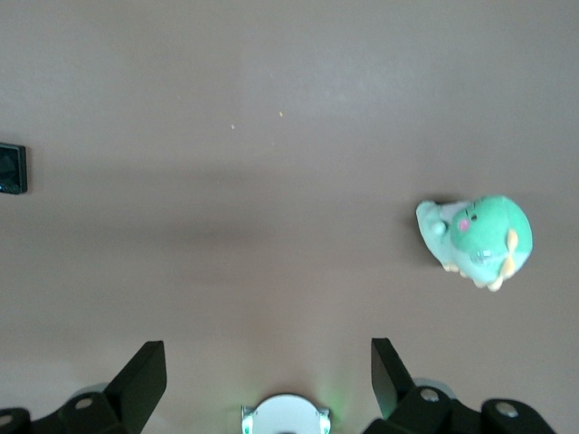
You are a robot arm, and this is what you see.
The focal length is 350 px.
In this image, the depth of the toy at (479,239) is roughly 46.7 centimetres.
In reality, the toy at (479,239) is 15.7 centimetres wide.
